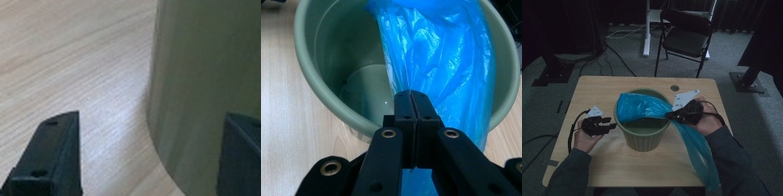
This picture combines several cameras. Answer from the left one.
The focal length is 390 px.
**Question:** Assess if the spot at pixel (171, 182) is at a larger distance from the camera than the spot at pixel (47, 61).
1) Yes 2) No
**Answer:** 2

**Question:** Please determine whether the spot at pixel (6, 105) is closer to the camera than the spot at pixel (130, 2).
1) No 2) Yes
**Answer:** 2

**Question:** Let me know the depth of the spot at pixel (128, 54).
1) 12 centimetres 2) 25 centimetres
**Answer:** 2

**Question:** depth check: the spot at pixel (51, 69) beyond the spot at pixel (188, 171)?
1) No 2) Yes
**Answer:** 2

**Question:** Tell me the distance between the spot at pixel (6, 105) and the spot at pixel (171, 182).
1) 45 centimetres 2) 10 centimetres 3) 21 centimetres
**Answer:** 2

